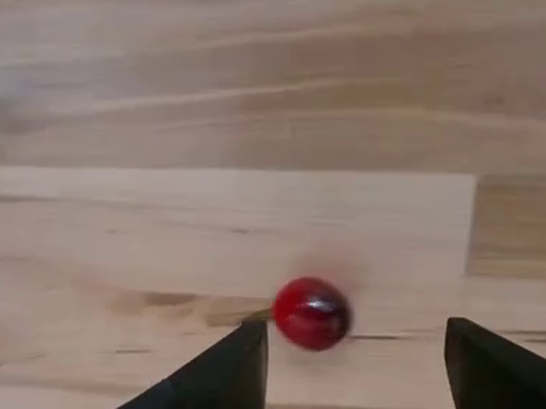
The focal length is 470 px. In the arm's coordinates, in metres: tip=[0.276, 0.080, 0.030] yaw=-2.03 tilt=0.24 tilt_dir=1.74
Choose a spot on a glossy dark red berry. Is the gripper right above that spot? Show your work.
Glossy dark red berry: at (310, 312)
Where the gripper would land: (378, 256)
Error right in the image ~ -0.017 m
Error up in the image ~ -0.010 m
Image right, in the arm's axes = (cos(yaw), sin(yaw)) = (cos(-2.03), sin(-2.03)) = (-0.443, -0.896)
Image up, in the arm's axes = (-sin(yaw), cos(yaw)) = (0.896, -0.443)
Move = error right * image right + error up * image up = -0.017 * (-0.443, -0.896) + (-0.010) * (0.896, -0.443) = (-0.001, 0.020) m
New position = tip + move = (0.276, 0.080) + (-0.001, 0.020) = (0.275, 0.100) m
Distance to move = sqrt((-0.001)**2 + 0.020**2) = 0.02002 m
Lined up (within 0.02 m)? 0.02002 >= 0.02, so no
